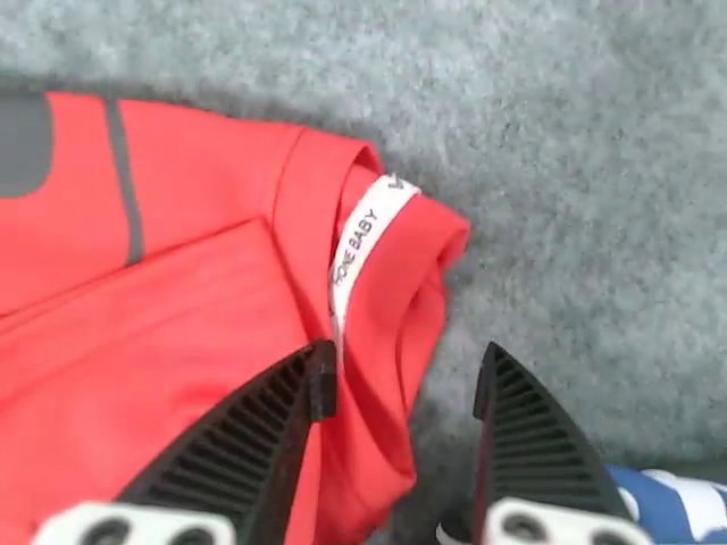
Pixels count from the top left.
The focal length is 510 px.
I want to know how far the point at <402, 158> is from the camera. 15.3 cm
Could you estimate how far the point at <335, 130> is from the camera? 15.0 cm
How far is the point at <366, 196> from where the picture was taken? 13.2 cm
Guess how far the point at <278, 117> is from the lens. 14.7 cm
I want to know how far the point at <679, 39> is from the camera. 15.2 cm
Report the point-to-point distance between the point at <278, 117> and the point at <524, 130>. 7.3 cm
